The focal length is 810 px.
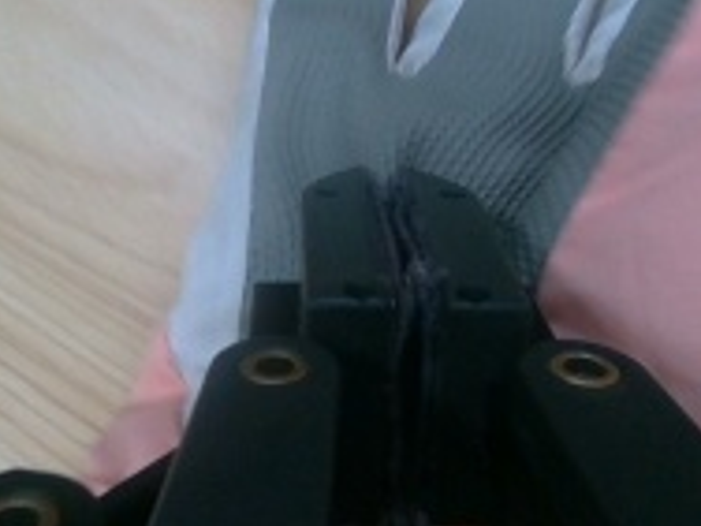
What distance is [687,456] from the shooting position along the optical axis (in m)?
0.06

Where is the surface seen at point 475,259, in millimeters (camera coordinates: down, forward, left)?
(-1, 86, -13)

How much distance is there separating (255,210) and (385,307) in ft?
0.13

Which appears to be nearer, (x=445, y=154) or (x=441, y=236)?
(x=441, y=236)

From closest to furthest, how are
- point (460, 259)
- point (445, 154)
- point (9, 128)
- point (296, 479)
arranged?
point (296, 479) < point (460, 259) < point (445, 154) < point (9, 128)

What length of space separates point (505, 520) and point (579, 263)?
4.5cm

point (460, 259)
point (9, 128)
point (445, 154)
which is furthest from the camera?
point (9, 128)

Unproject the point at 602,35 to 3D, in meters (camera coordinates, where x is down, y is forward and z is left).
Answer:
(-0.039, 0.139, -0.043)

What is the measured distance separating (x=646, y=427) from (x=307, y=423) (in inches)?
1.07

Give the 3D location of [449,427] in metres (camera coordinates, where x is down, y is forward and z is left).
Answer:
(0.016, 0.081, -0.009)

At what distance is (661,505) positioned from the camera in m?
0.06

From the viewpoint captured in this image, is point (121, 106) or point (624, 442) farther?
point (121, 106)

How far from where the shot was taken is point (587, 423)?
0.07 meters

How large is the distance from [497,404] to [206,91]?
9.5 cm

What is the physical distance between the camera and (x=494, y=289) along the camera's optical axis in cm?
8.1

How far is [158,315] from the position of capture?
0.14 meters

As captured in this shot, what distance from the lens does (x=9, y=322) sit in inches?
5.36

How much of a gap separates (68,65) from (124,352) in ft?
0.20

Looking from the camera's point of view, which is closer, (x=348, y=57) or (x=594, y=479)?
(x=594, y=479)

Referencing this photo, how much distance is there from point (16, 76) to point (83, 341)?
0.06 meters

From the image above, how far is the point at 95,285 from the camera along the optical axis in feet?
0.45

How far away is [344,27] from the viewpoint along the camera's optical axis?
13.2 cm

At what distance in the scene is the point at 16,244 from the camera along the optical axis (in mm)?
141
